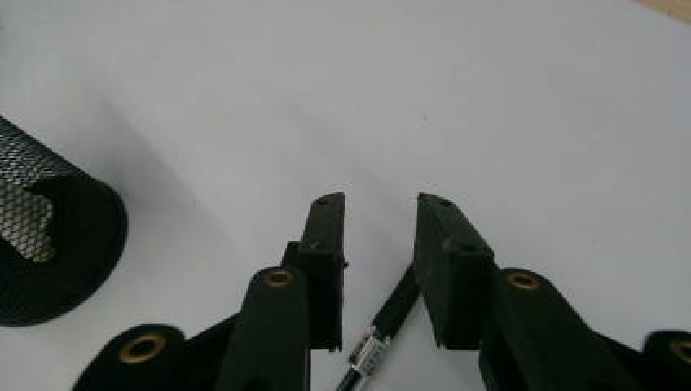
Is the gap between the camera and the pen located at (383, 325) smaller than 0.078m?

no

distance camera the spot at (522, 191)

The spot at (522, 191) sits about 0.190m away.

